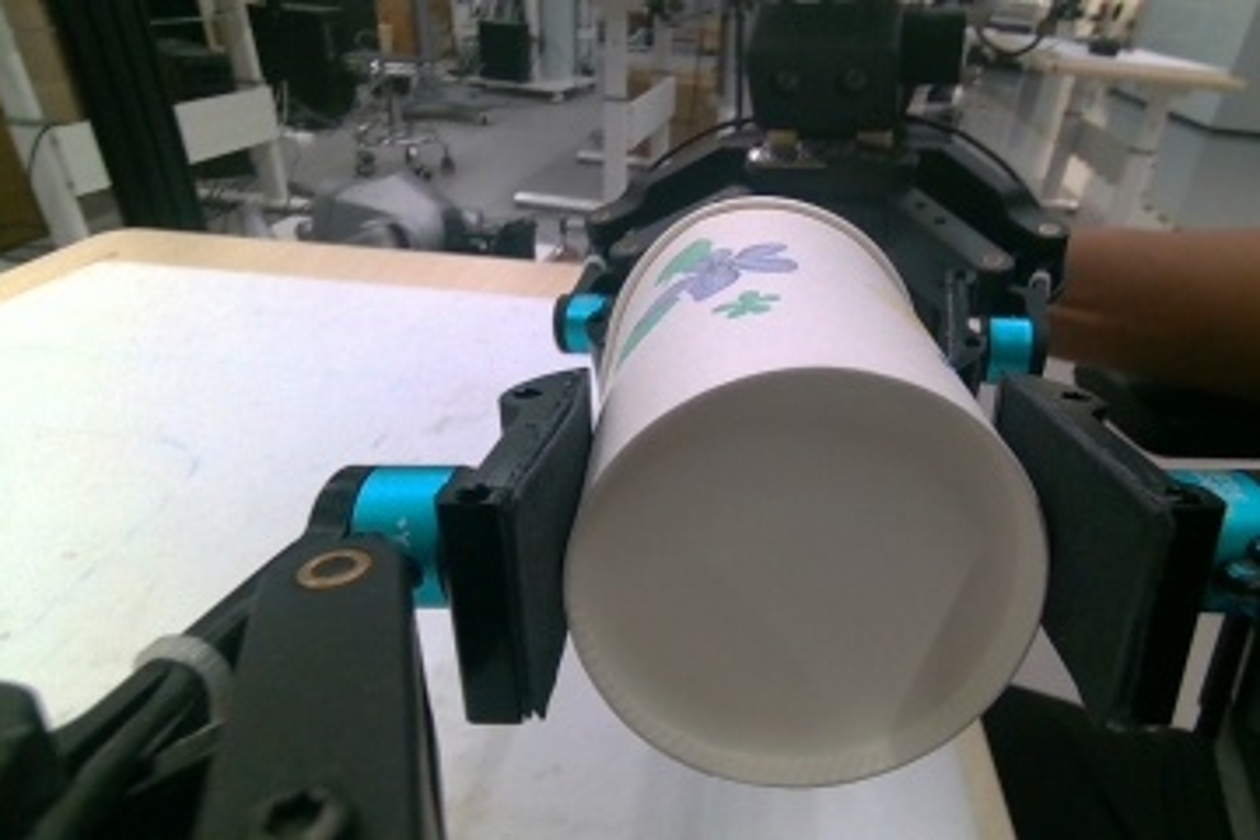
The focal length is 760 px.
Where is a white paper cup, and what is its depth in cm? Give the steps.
Pixel: (803, 575)
Endpoints: (594, 462), (1040, 536)
Apparent span = sqrt((1040 - 594)^2 + (536 - 462)^2) = 452 px
Actual span: about 4.7 cm
Distance from the camera = focal length * actual span / apparent span = 760 * 4.7 / 452 = 7.9 cm
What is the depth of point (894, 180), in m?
0.211
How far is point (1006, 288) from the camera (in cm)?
18.3
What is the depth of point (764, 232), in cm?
12.5
